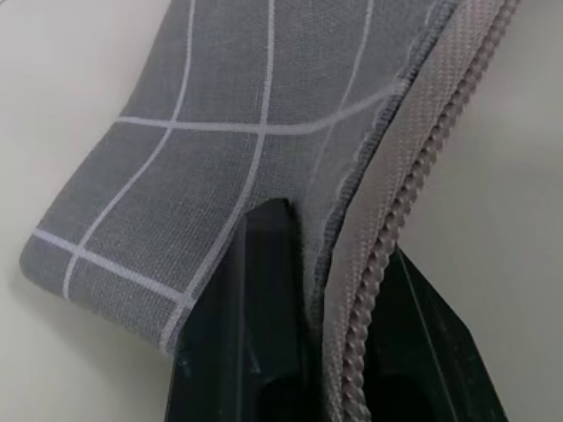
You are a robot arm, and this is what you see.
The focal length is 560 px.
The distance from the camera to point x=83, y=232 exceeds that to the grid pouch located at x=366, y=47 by 39 mm.
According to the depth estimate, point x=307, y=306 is 69 mm from the camera.
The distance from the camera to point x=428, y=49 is 70 mm.
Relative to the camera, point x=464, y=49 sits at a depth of 66 mm.
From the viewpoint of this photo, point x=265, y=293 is 66 mm away.
